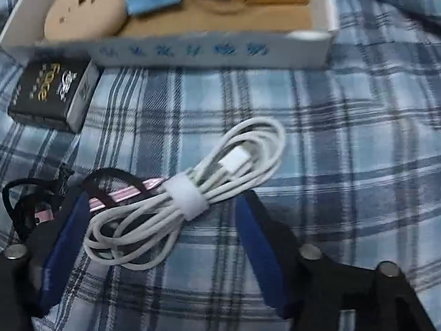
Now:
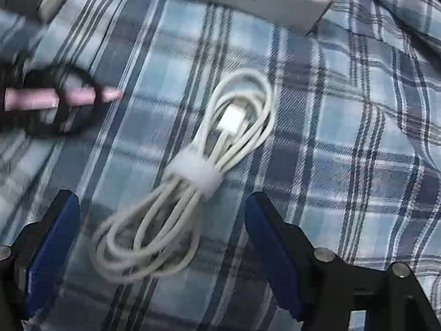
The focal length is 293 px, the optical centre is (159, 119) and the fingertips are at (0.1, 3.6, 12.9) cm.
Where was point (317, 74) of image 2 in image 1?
[341, 108]
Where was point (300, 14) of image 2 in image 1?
[309, 54]
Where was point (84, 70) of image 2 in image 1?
[126, 172]
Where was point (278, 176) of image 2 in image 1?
[327, 219]
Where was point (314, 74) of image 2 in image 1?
[339, 108]
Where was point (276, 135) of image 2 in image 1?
[317, 182]
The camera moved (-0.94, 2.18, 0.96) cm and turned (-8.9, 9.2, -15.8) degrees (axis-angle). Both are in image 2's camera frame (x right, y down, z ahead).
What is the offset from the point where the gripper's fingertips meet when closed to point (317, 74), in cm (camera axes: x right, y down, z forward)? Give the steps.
In image 1: (341, 108)
Lens distortion: too large to triangulate
Depth by eye ≈ 15.0 cm
Right of the camera ≈ 9.2 cm
Down from the camera ≈ -2.6 cm
Offset = (right, down, depth) − fingertips = (9.2, -2.6, 15.0) − (0.1, 3.6, 12.9) = (9.1, -6.2, 2.1) cm
Is that point where the fingertips would close? no
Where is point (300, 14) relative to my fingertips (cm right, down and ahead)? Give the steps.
In image 1: (309, 54)
Lens distortion: too large to triangulate
Depth by eye ≈ 14.7 cm
Right of the camera ≈ 8.2 cm
Down from the camera ≈ -6.1 cm
Offset = (right, down, depth) − fingertips = (8.2, -6.1, 14.7) − (0.1, 3.6, 12.9) = (8.1, -9.7, 1.8) cm
Is that point where the fingertips would close? no
